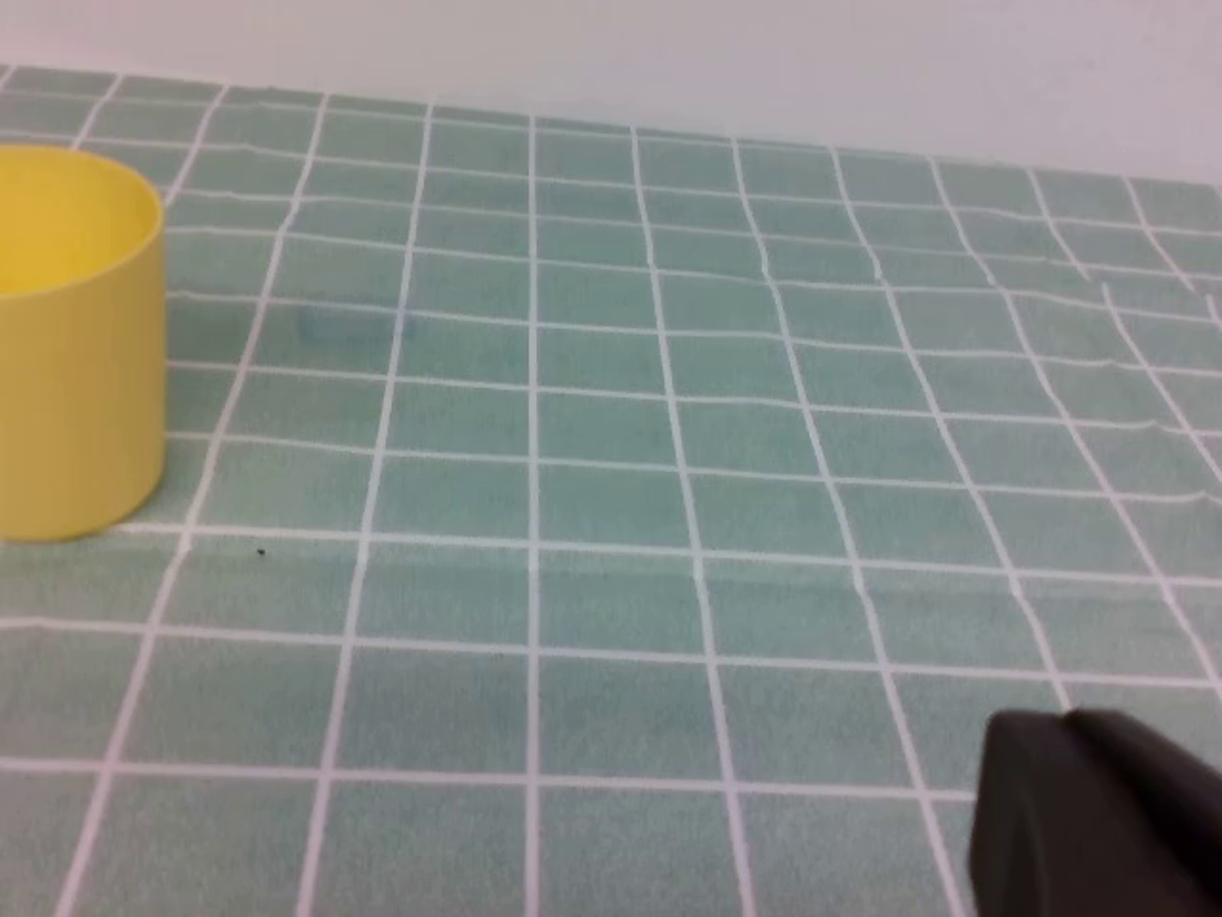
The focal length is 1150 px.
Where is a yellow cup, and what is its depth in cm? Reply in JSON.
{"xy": [79, 447], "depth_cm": 29.5}
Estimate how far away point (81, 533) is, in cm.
31.6
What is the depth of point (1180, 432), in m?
0.43
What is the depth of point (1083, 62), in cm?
56.6
